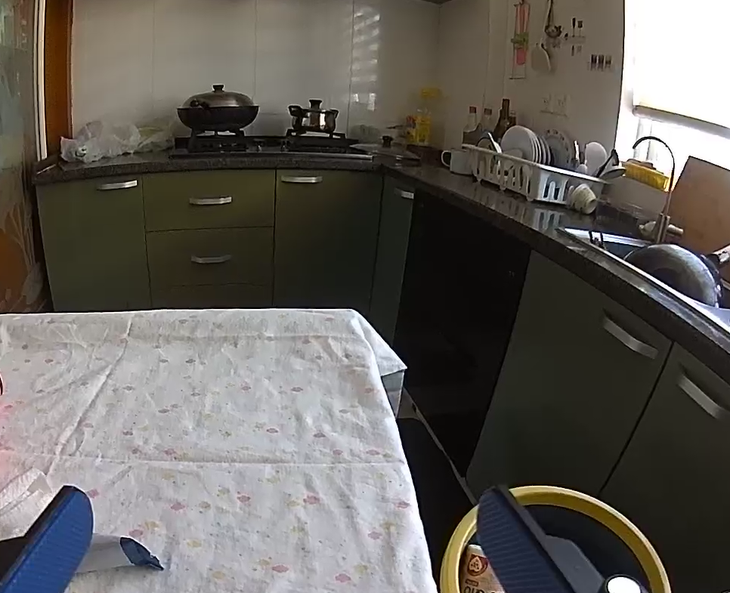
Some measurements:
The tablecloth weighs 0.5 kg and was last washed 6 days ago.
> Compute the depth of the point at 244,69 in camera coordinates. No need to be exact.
About 1.9 m
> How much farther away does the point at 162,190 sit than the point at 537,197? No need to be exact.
About 0.2 m
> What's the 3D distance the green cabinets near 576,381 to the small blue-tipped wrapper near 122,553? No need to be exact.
About 0.8 m
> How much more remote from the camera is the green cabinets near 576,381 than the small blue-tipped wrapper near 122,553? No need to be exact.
About 0.6 m
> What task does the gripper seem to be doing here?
It seems to be clearing rubbish off the table and into a bin.
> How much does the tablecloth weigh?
0.5 kg
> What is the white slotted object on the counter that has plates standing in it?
It is a dish rack.
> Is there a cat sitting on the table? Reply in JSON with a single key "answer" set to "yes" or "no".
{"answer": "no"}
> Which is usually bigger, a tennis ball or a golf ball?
A tennis ball is usually bigger than a golf ball.
